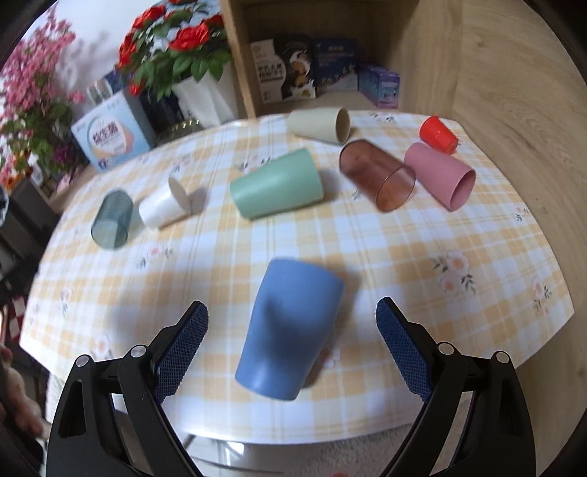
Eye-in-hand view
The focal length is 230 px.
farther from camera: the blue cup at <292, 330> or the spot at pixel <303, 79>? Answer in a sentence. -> Between the spot at pixel <303, 79> and the blue cup at <292, 330>, the one that lies farther from the camera is the spot at pixel <303, 79>.
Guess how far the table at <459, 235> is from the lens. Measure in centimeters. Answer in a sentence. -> The scene depth at the table at <459, 235> is 24.2 cm.
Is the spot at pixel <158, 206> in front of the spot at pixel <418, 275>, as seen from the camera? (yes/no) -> no
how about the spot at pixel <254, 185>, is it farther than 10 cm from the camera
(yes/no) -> yes
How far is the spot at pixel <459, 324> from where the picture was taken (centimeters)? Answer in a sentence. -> The spot at pixel <459, 324> has a depth from the camera of 18.0 cm.
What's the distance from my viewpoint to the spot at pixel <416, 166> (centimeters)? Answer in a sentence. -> The image puts the spot at pixel <416, 166> at a depth of 28.5 cm.
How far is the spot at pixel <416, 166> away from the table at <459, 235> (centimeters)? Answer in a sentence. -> distance from the spot at pixel <416, 166> to the table at <459, 235> is roughly 11.8 cm
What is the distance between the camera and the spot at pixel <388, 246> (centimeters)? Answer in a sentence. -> Along the camera's viewing axis, the spot at pixel <388, 246> is 24.9 cm out.
